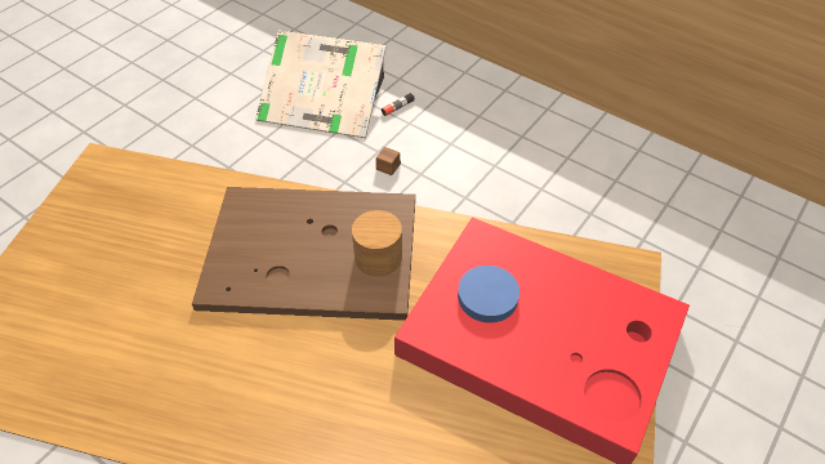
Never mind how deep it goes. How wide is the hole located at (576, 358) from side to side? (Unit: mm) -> 11 mm
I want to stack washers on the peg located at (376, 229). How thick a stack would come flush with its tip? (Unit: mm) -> 43 mm
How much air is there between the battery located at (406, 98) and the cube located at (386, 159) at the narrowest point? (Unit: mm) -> 69 mm
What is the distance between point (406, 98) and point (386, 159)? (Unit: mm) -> 115 mm
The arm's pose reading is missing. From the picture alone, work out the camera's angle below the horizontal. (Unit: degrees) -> 51 deg
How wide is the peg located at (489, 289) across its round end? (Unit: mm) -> 54 mm
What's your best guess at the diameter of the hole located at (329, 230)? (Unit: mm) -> 16 mm
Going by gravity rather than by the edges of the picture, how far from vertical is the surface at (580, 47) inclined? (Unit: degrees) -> 0 deg
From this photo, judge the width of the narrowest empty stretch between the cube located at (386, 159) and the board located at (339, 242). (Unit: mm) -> 38 mm
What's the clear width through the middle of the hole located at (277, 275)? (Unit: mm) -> 22 mm
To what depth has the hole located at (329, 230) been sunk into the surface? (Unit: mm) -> 6 mm
